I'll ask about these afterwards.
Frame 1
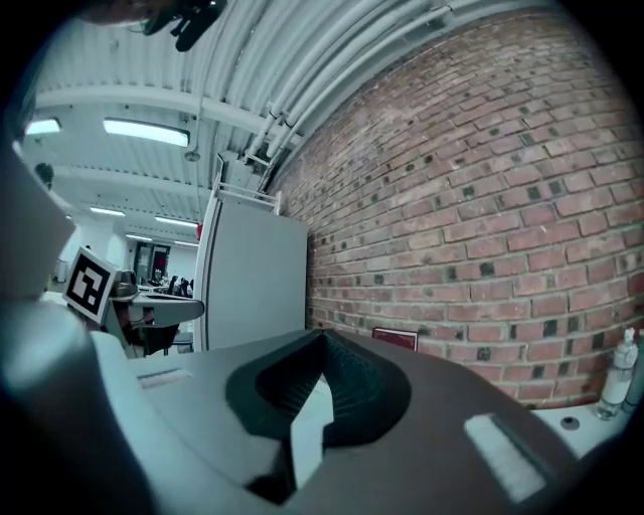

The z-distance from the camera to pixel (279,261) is 0.754 meters.
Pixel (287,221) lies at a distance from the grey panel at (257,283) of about 0.366 meters.
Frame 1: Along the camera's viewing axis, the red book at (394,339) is 0.423 meters out.
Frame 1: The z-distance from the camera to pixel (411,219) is 0.485 meters.
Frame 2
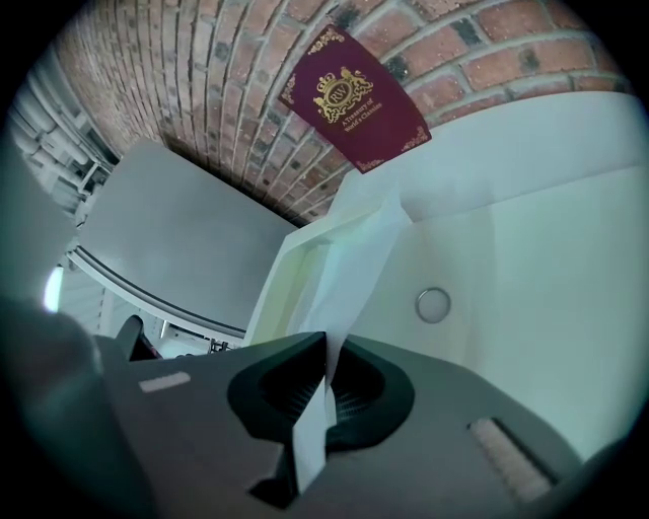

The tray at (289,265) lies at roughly 0.249 meters from the camera.
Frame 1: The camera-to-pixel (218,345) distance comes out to 0.505 meters.
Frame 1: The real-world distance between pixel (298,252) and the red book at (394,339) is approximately 0.621 meters.
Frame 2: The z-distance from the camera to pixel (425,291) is 0.110 meters.
